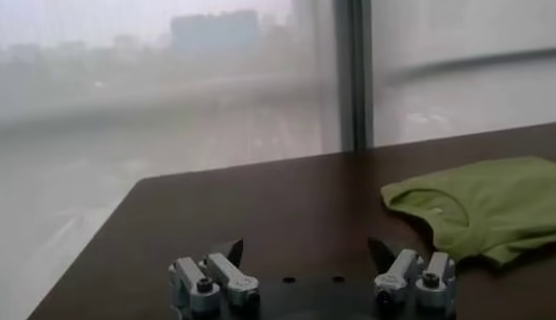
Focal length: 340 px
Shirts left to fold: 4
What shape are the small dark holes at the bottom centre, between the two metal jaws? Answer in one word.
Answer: Oval
What's the distance to pixel (453, 131) from the camera position? Use mm. A rough figure will do. Digits only.
Answer: 991
As seen in the photo, which lies farther from the camera: the clothes near (506, 206) or pixel (25, 70)?
Answer: pixel (25, 70)
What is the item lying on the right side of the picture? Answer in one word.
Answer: Shirt
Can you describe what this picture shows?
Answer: A green shirt lies on a dark brown table beside large hazy windows, with the two jaws of a gripper visible at the bottom edge.
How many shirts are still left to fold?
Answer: 4 shirts
